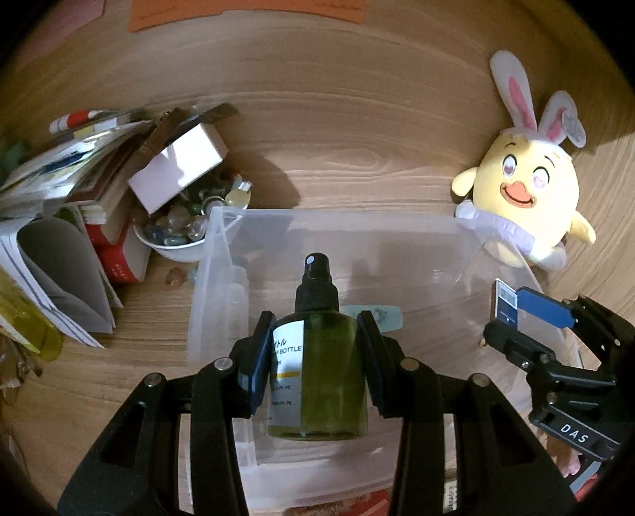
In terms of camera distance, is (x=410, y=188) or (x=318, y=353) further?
(x=410, y=188)

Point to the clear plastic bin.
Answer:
[222, 222]

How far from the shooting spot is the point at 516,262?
0.173 meters

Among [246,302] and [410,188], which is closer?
[246,302]

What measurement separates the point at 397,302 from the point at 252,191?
0.619 feet

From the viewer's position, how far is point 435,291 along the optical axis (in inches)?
8.78

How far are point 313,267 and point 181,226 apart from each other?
108 mm

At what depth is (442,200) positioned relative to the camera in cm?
32.8

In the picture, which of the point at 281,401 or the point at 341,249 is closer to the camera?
the point at 281,401

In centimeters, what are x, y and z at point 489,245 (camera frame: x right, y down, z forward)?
(17.9, -1.2, 20.9)

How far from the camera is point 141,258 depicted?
0.174m

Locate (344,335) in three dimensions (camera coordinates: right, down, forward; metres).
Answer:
(0.011, 0.031, 0.091)

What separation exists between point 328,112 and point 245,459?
11.41 inches

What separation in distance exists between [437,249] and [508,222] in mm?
100

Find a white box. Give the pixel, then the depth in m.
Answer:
(179, 166), 0.143 m

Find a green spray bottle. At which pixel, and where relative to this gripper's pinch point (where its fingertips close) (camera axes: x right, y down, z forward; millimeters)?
(318, 365), offset (0, 4, -49)

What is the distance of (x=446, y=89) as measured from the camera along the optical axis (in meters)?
0.198

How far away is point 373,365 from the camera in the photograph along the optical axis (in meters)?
0.079

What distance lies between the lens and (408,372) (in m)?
0.069

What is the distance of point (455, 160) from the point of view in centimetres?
27.9
